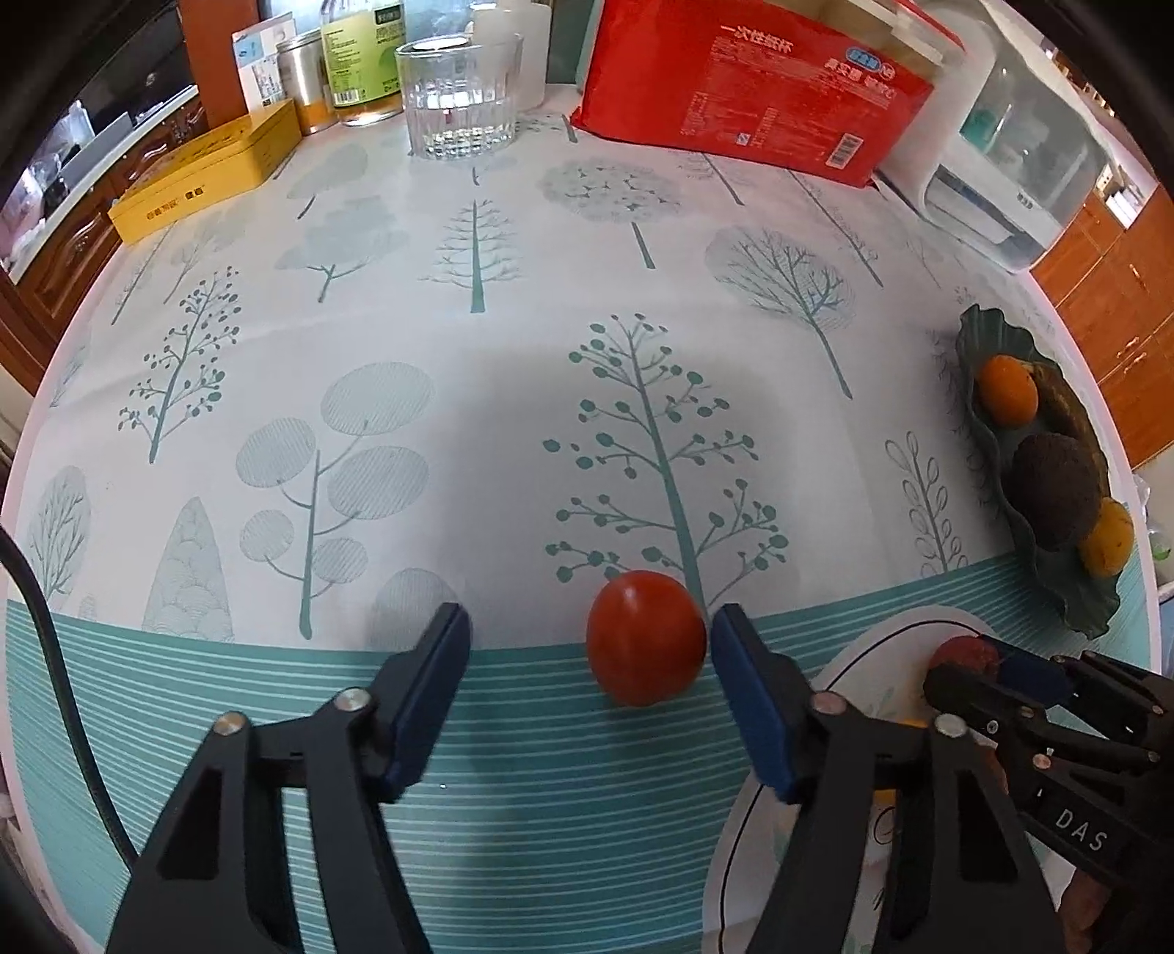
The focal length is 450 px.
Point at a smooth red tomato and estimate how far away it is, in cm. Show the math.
Position in the image: (644, 637)
Endpoints: (585, 638), (706, 638)
Apparent size = 706 - 585 = 121 px
Actual size ≈ 3.2 cm
Distance = focal length · actual size / apparent size = 450 · 3.2 / 121 = 11.9 cm
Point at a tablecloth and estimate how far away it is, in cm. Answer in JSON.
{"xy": [470, 441], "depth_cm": 15.2}
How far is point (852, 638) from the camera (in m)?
0.140
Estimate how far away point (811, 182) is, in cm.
27.6
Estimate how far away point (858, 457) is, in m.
0.169
